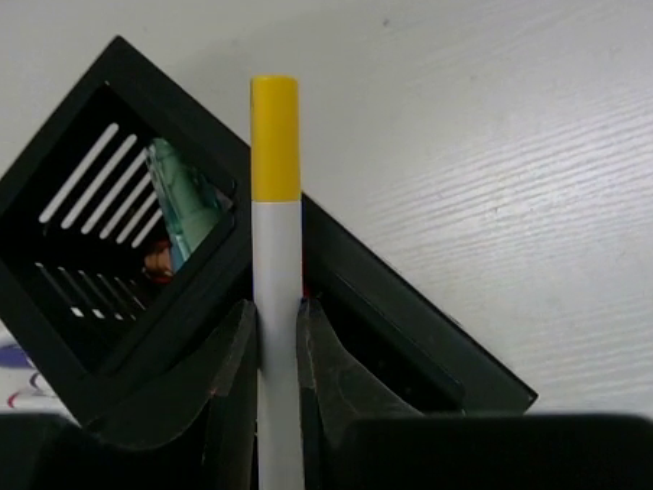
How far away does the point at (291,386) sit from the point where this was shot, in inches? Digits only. 5.6
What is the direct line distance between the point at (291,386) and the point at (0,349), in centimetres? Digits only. 28.1
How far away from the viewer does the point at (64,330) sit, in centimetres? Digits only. 19.6
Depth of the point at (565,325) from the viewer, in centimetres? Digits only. 27.0
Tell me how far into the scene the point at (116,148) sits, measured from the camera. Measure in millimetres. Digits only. 230
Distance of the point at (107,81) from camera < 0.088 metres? nope
